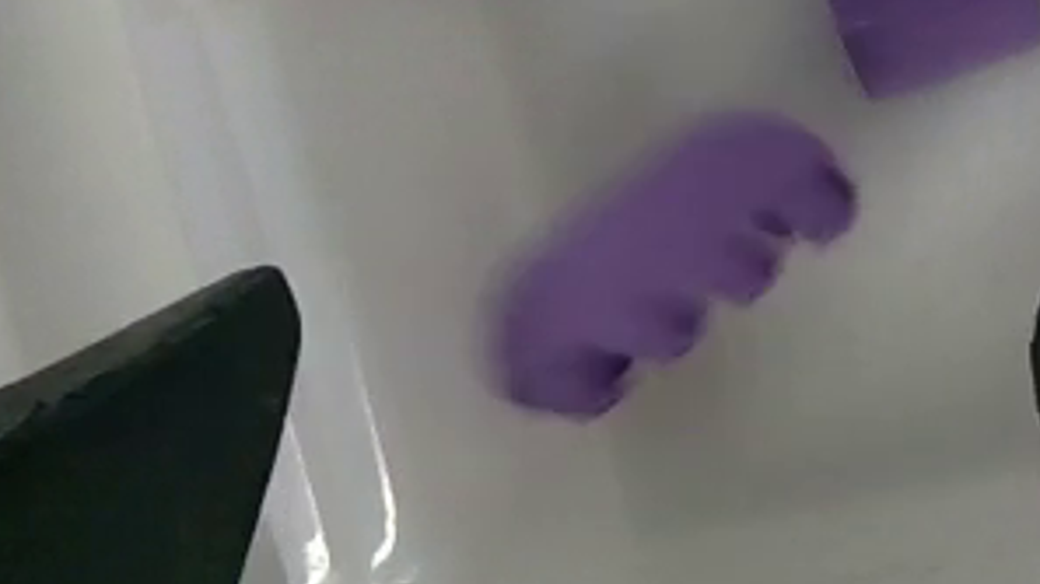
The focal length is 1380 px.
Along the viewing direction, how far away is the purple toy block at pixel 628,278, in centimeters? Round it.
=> Approximately 23 cm
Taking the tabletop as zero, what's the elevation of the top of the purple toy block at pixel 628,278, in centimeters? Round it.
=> Approximately 3 cm
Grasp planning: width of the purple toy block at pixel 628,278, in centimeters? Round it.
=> Approximately 3 cm
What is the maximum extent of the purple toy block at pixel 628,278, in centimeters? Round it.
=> Approximately 7 cm
